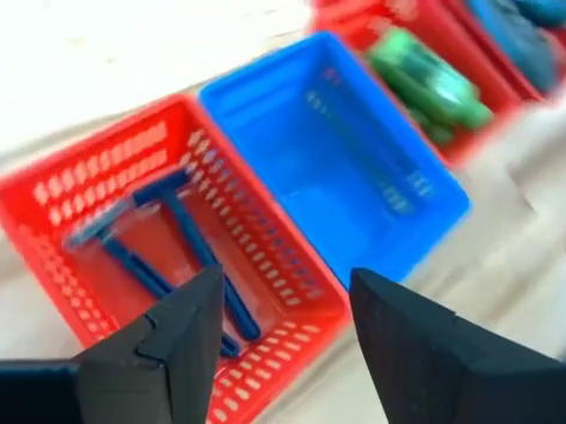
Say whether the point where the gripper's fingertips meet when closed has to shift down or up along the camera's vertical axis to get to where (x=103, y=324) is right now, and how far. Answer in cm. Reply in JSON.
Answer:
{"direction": "down", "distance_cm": 4.4}

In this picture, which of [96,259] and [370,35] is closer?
[96,259]

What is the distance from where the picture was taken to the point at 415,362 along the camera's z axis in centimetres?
7.3

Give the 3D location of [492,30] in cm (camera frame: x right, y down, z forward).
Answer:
(20.0, -17.5, 38.2)

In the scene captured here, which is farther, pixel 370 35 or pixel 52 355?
pixel 370 35

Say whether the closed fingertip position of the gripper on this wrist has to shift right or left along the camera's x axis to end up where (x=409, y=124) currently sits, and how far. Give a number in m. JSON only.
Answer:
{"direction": "right", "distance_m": 0.089}

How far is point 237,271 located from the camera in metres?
0.261

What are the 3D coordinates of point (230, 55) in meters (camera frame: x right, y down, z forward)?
(-0.049, -0.144, 0.350)

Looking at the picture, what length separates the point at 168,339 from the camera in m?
0.063

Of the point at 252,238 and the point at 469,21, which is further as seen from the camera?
the point at 469,21

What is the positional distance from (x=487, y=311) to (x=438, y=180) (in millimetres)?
125

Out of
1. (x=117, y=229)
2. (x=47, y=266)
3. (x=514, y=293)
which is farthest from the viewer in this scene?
(x=514, y=293)

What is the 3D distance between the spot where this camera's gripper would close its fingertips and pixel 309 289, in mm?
130

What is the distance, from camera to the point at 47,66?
0.895 ft

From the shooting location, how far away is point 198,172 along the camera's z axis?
0.254 m

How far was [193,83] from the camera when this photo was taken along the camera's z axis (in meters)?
0.322

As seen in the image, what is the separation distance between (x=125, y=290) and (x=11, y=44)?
20.4 centimetres

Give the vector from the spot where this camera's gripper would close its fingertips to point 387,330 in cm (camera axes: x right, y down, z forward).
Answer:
(2.1, 0.5, -2.6)

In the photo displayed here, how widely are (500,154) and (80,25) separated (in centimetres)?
40.5

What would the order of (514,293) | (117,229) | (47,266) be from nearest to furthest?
(47,266)
(117,229)
(514,293)

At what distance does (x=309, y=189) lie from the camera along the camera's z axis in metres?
0.309

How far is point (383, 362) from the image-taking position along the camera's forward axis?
0.086m

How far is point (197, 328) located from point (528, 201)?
0.405 m

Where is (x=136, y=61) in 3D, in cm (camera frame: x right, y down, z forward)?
(-12.1, -12.4, 30.6)

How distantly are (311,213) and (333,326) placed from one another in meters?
0.110

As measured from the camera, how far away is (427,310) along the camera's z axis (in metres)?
0.079

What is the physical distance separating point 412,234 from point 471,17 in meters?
0.239
